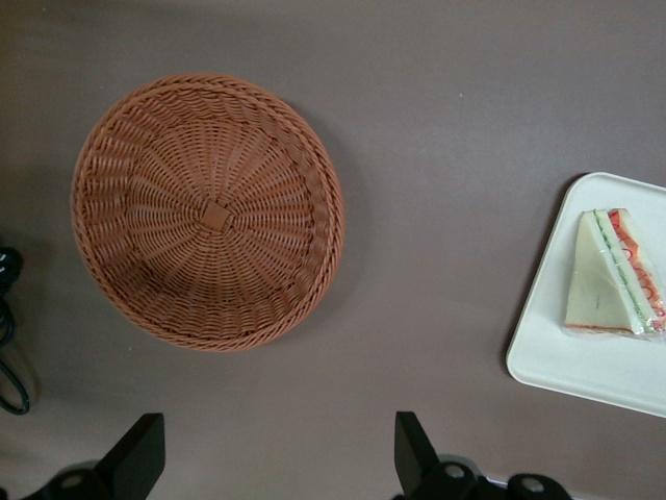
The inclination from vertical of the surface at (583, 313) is 3 degrees.
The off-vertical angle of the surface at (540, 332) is 88 degrees.
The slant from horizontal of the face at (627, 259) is 44 degrees.
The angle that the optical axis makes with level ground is 78 degrees.
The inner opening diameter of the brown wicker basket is 27.2cm.
